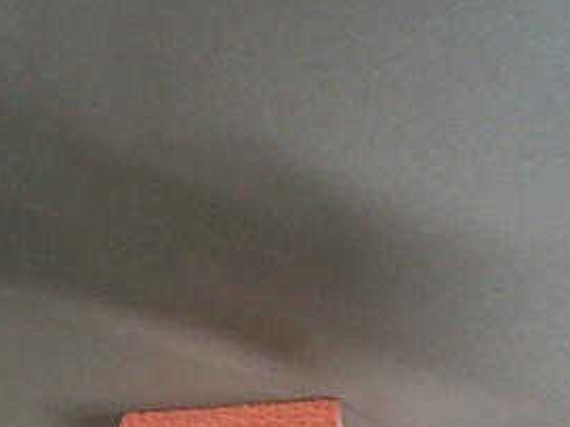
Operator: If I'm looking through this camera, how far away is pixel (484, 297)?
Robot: 190 mm.
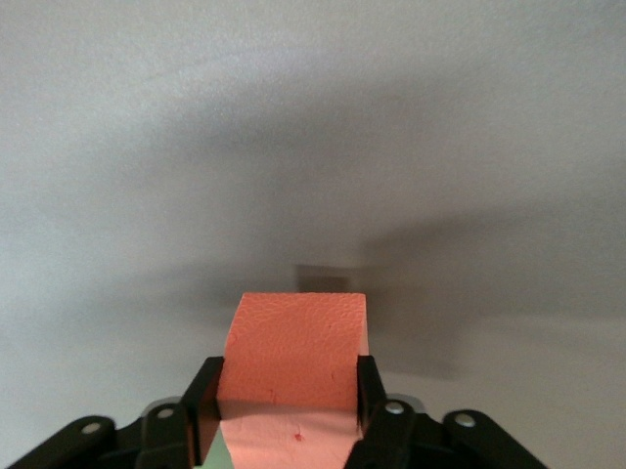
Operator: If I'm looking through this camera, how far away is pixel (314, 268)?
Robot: 213 mm.
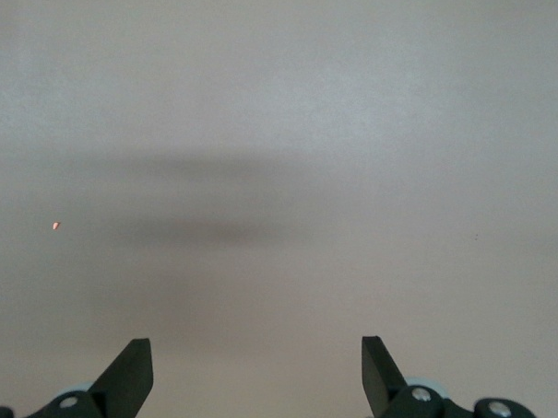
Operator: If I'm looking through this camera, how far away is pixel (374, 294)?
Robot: 568 mm.
